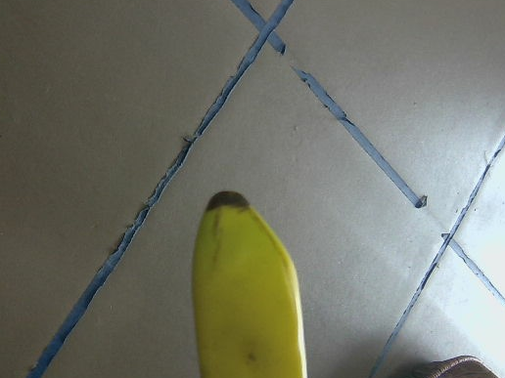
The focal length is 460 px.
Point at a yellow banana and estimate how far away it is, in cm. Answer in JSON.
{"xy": [246, 290], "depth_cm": 12.3}
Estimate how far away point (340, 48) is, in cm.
41.8
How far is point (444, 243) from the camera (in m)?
0.58
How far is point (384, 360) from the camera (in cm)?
57.1
